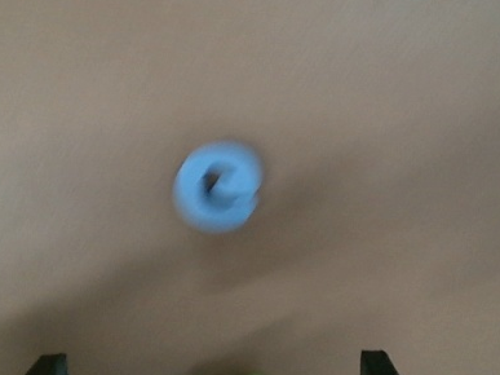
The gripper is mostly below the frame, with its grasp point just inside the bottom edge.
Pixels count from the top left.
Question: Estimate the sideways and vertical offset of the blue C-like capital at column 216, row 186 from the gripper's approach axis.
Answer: left 0.1 cm, up 5.3 cm

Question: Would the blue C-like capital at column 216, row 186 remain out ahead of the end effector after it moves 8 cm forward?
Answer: no

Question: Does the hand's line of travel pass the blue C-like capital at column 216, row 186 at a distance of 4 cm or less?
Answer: no

